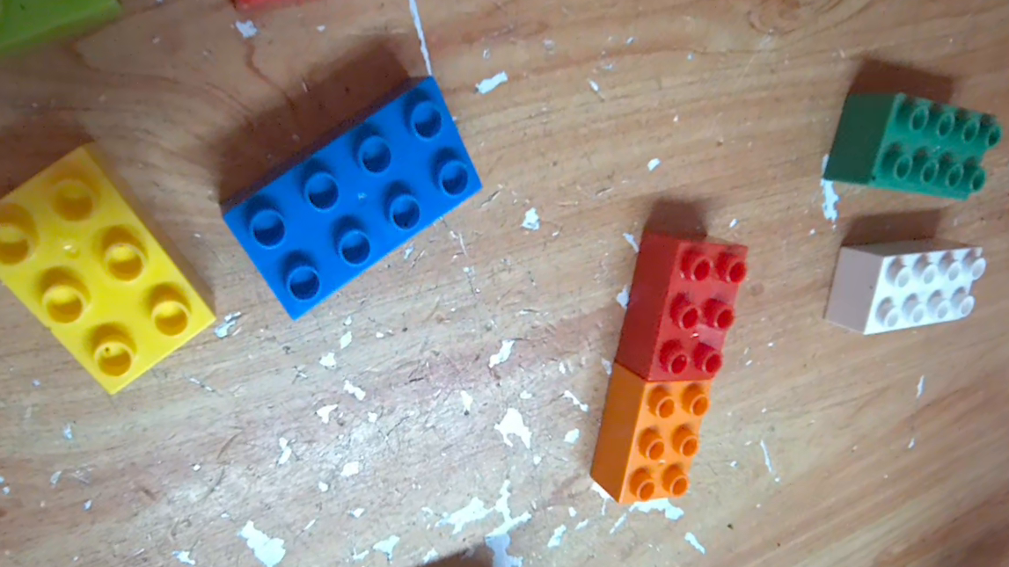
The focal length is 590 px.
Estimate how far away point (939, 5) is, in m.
0.233
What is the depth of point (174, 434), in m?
0.178
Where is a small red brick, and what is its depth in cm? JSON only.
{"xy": [679, 304], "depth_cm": 20.5}
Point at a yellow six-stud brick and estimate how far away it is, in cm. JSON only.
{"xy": [86, 266], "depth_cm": 13.8}
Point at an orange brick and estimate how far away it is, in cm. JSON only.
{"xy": [647, 441], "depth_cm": 21.9}
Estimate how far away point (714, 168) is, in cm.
21.8
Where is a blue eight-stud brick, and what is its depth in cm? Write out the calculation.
Position in the image: (354, 195)
Edges: (256, 266), (458, 131)
Size in pixels = √((458 - 256)² + (266 - 131)²) = 243 px
Physical size ≈ 6.3 cm
Depth = focal length · physical size / size in pixels = 590 · 6.3 / 243 = 15.3 cm
